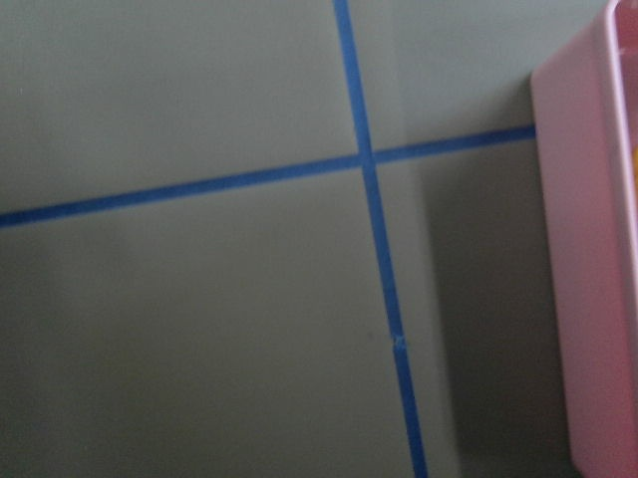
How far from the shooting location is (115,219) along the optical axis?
339mm

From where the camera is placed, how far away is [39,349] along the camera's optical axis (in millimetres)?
346

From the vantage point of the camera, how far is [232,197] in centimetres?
33.9

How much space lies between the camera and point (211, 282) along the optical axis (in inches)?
13.52

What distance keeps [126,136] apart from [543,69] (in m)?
0.291

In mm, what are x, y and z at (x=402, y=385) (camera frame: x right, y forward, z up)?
(63, 351, -109)

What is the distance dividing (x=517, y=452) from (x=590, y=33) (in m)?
0.294

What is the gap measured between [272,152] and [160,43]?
11.0 centimetres

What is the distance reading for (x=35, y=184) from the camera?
0.336 metres

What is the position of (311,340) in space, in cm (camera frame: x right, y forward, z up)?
(-0.6, 34.8, -7.4)

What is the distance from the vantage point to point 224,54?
0.331 meters

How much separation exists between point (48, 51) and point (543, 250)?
1.268 feet

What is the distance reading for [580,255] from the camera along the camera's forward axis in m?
0.280

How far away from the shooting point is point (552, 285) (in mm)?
344

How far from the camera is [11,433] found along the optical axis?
350 mm

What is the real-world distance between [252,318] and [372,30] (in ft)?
0.741

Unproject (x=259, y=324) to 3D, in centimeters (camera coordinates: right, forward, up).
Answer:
(-4.5, 34.6, -6.2)

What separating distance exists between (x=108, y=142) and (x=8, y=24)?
0.357 feet
